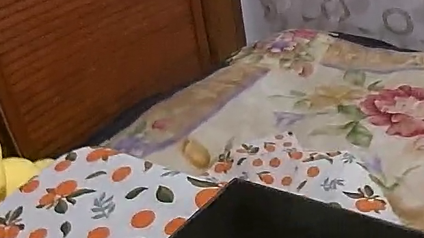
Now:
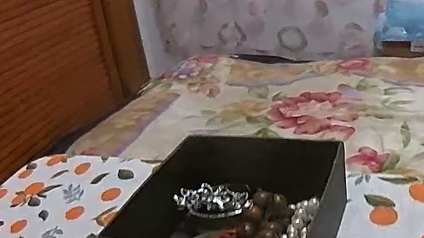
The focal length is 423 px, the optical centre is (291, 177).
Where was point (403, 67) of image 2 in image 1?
out of view
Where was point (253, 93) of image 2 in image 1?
[348, 78]
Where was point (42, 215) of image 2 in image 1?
[64, 229]
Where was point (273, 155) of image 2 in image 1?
[337, 225]
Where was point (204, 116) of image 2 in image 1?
[292, 98]
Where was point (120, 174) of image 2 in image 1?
[158, 194]
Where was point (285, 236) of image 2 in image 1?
out of view
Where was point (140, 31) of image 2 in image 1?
out of view
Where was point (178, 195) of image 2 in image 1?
out of view
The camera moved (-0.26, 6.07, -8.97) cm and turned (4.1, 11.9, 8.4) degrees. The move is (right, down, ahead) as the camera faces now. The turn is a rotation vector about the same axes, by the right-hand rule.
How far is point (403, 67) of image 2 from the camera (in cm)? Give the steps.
Match in image 1: out of view, so can't triangulate
Estimated depth ~ 128.5 cm
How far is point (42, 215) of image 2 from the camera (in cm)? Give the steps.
Match in image 1: (64, 229)
Lens distortion: too large to triangulate
Estimated depth ~ 36.2 cm
